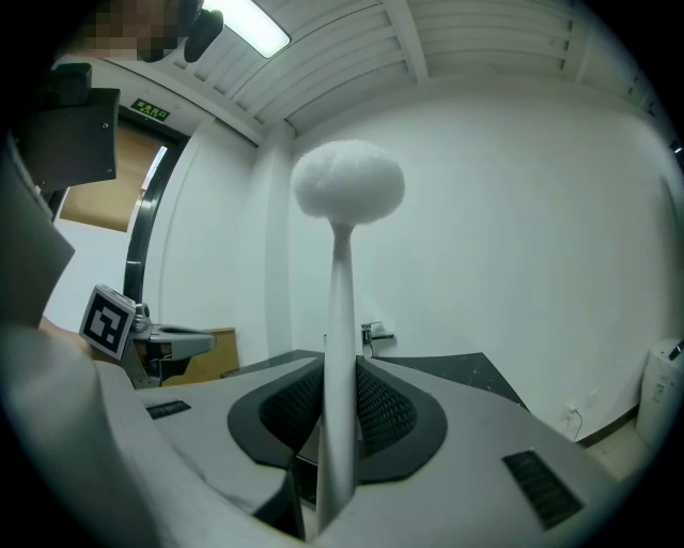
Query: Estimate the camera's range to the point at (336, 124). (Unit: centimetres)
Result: About 123.0 cm
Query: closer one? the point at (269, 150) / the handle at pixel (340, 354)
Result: The handle at pixel (340, 354)
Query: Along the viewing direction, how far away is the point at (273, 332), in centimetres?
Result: About 97.4 cm
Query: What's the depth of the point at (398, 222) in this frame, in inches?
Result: About 33.6 in
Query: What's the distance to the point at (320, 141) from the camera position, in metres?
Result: About 1.288 m
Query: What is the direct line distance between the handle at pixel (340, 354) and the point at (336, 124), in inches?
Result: About 72.8 in
